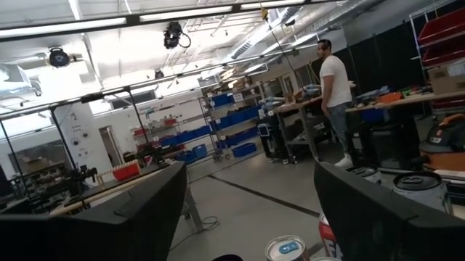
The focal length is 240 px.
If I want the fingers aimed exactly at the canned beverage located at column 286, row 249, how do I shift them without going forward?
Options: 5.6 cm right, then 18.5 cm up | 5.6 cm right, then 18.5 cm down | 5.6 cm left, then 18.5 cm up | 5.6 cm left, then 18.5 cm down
5.6 cm right, then 18.5 cm down
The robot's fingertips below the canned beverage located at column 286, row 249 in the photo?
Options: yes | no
no
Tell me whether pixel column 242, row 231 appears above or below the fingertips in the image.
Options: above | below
below
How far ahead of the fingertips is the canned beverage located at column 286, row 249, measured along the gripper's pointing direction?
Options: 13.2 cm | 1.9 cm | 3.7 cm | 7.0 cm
13.2 cm
